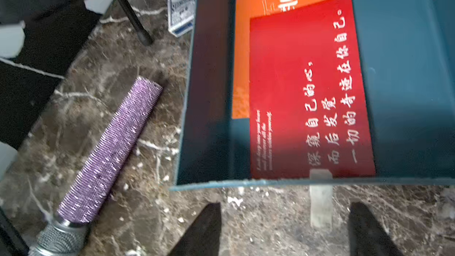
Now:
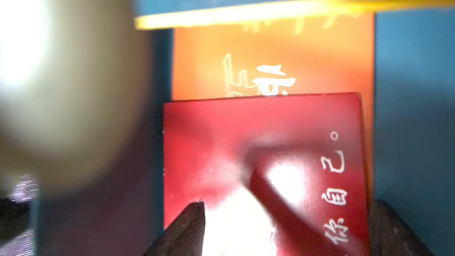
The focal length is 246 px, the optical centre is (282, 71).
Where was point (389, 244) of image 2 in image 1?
on the gripper
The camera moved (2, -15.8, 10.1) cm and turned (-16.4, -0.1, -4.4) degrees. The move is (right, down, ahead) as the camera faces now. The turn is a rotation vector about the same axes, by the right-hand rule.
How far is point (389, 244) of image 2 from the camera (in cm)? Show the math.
Match in image 1: it moves with the camera, so can't triangulate
Depth ≈ 7.6 cm
